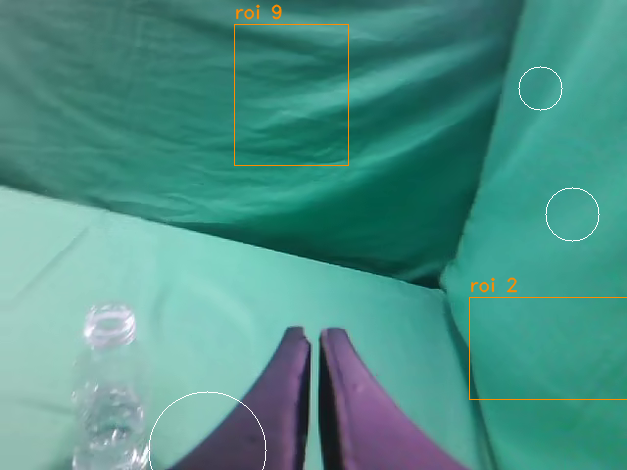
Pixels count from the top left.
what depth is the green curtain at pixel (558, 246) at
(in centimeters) Close to 41.9 cm.
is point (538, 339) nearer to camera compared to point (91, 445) No.
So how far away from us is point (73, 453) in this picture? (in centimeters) The depth is 41.5 cm.
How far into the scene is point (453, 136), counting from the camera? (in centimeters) Close to 65.5 cm.
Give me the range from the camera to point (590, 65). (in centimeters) 40.0 cm from the camera.
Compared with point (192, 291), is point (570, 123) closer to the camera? Yes.
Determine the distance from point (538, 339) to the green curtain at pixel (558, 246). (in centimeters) Roughly 8.5 cm in a straight line.
